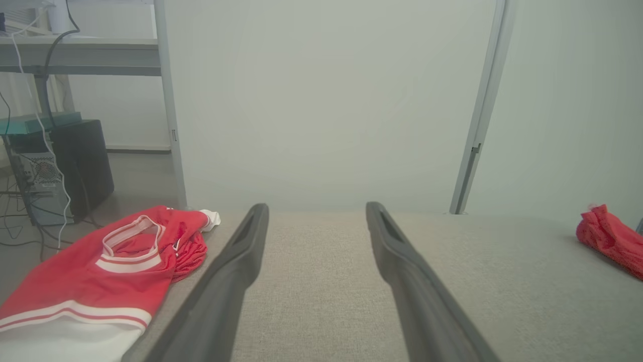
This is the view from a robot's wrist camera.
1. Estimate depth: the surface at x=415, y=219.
Approximately 0.534 m.
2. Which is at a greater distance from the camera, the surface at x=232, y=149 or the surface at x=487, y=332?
Farther: the surface at x=232, y=149
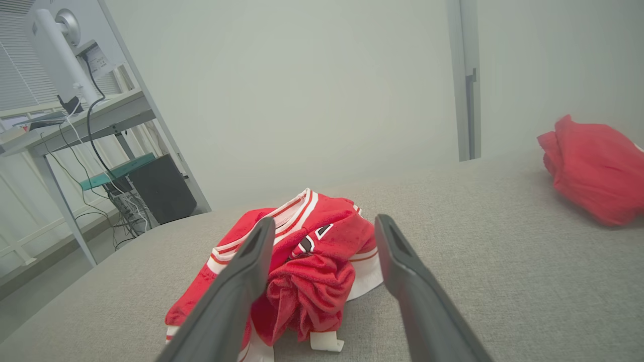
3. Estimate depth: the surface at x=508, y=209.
Approximately 0.301 m.
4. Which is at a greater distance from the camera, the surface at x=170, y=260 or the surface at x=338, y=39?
Farther: the surface at x=338, y=39
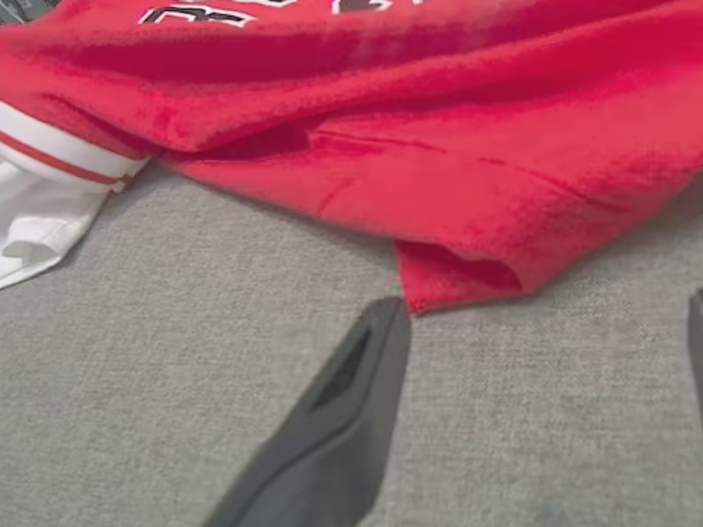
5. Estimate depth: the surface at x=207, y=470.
Approximately 0.187 m.
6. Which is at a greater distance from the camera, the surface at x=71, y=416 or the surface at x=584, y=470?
Farther: the surface at x=71, y=416
